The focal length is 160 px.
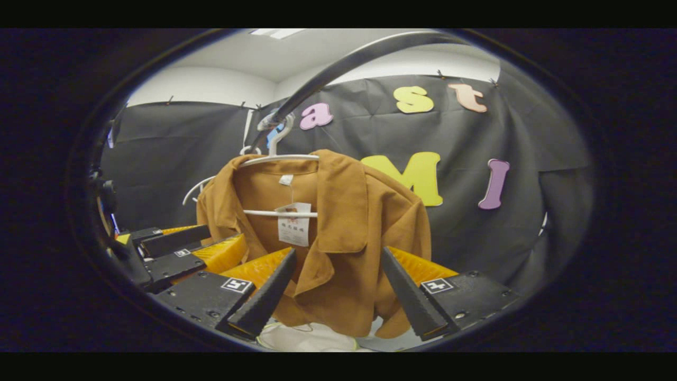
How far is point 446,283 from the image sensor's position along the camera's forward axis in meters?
0.06

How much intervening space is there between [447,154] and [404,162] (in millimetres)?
205

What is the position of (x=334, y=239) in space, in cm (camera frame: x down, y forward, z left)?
(4.6, 17.5, 0.5)

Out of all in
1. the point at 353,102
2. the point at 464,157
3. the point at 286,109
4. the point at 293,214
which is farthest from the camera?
the point at 353,102

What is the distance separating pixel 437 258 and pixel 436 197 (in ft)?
1.12

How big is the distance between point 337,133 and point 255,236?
67.2 centimetres

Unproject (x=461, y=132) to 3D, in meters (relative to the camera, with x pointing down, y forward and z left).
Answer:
(-0.339, 0.437, -0.518)

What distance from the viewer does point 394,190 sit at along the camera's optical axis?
0.20 metres

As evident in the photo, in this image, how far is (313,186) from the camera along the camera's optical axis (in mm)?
206

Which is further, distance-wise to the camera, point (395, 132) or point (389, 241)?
point (395, 132)

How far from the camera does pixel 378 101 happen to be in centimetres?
58.3

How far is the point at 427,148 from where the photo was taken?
55.7 cm

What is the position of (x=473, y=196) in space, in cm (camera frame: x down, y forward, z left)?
(-3.2, 47.7, -56.1)

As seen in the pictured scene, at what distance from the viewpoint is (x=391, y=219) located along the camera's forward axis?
201mm

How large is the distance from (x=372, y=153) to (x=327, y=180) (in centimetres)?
57.2

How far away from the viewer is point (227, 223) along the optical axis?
0.598 feet

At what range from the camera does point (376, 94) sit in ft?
1.87

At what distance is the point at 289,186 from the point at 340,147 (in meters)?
0.58

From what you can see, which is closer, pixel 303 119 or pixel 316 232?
pixel 316 232

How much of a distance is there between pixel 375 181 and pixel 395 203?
0.134ft

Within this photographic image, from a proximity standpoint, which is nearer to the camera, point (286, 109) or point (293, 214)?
point (286, 109)

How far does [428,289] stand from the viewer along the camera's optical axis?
6.4 cm

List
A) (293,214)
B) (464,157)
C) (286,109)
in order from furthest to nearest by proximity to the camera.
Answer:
(464,157) → (293,214) → (286,109)
